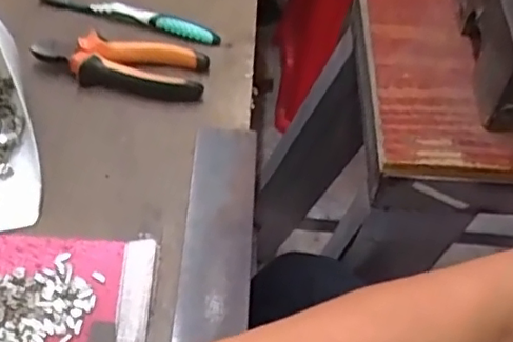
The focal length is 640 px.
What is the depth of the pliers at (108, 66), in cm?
56.4
